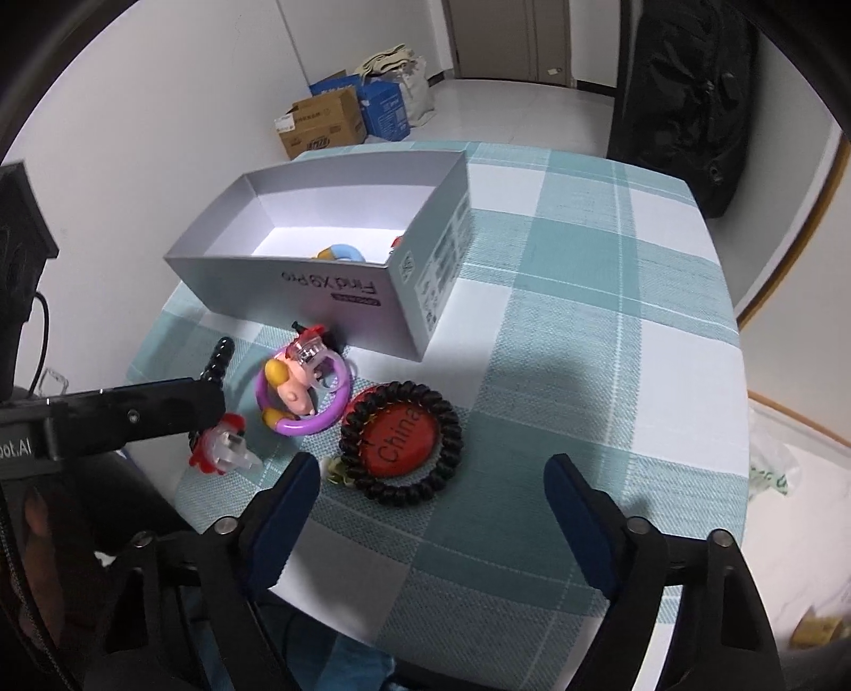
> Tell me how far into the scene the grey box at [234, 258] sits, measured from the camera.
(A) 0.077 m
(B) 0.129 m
(B) 0.129 m
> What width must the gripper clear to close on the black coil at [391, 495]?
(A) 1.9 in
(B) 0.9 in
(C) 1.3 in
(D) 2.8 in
(A) 1.9 in
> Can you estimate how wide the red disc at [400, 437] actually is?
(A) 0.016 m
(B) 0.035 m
(B) 0.035 m
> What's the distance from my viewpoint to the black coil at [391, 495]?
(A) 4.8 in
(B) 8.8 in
(A) 4.8 in
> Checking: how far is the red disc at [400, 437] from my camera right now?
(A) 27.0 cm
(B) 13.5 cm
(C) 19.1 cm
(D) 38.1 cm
(B) 13.5 cm
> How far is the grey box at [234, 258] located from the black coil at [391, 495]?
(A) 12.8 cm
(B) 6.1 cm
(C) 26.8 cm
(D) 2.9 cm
(A) 12.8 cm
